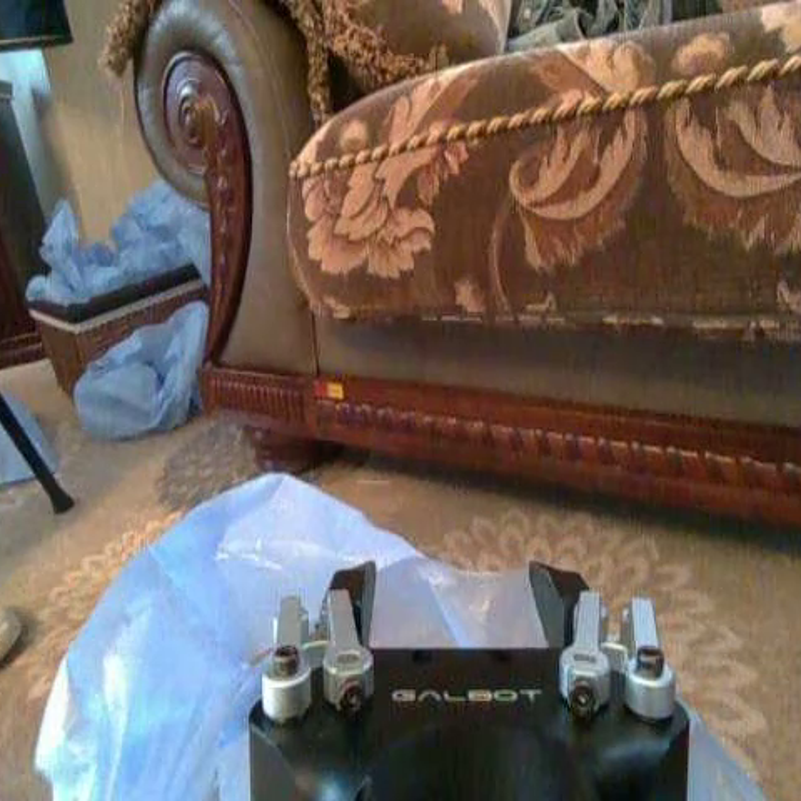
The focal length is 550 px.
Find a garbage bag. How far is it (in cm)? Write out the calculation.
Position in the image: (139, 391)
Opposite edges: (129, 335), (174, 426)
Size in pixels = sqrt((174 - 129)^2 + (426 - 335)^2) = 102 px
Actual size ≈ 21.4 cm
Depth = focal length * actual size / size in pixels = 550 * 21.4 / 102 = 115.4 cm
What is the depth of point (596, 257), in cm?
54.4
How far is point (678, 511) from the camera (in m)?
0.776
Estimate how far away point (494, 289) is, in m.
0.603
